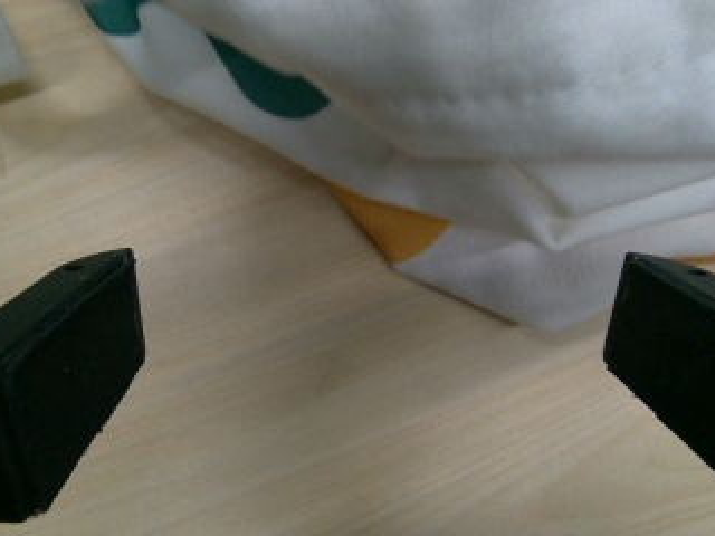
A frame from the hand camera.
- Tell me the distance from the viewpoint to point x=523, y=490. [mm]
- 144 mm
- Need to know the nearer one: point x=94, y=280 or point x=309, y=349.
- point x=94, y=280
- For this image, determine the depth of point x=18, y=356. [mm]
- 59 mm
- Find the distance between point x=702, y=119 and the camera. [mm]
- 76 mm
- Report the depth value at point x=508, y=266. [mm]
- 137 mm
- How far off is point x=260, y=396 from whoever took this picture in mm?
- 145 mm
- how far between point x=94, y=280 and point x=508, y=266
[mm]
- 104 mm
